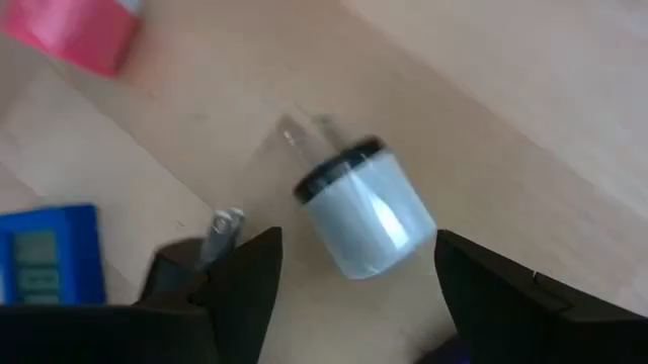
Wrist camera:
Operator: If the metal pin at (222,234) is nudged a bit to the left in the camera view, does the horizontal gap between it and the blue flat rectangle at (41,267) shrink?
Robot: yes
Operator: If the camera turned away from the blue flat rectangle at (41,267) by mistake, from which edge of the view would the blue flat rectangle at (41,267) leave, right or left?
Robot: left
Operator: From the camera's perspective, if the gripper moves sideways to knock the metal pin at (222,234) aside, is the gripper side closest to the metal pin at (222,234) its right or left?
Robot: left
